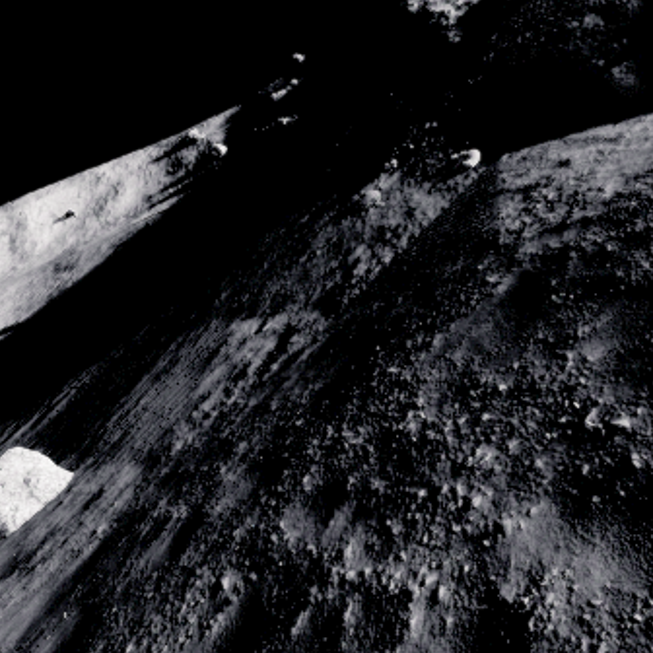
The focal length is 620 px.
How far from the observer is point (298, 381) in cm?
881

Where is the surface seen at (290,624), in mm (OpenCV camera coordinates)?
(-192, 1939, 4144)

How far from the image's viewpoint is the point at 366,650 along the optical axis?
3.52 metres

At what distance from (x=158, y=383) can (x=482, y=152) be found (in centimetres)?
913

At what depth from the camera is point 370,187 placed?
1674 centimetres

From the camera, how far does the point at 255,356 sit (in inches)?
457

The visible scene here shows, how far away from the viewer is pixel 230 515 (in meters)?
6.05

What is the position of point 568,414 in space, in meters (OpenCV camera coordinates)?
(1.68, 0.61, 4.04)

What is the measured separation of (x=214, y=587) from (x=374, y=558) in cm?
159

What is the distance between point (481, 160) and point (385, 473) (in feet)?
36.8

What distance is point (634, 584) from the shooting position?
2.71 metres

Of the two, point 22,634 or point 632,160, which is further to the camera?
point 632,160

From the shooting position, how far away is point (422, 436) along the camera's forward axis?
501cm

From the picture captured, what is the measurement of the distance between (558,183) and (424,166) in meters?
7.11

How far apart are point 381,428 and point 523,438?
1663 millimetres

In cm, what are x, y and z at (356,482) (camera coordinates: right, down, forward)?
(29, 126, 505)

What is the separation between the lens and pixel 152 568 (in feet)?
20.5

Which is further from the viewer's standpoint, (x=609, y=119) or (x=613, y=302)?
(x=609, y=119)

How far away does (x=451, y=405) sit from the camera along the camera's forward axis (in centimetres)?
513

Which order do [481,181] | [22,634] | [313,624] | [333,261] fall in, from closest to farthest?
[313,624] < [22,634] < [481,181] < [333,261]

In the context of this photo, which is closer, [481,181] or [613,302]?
[613,302]

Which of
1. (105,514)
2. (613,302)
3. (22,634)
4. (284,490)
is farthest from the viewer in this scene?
(105,514)

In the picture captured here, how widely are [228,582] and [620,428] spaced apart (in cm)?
322
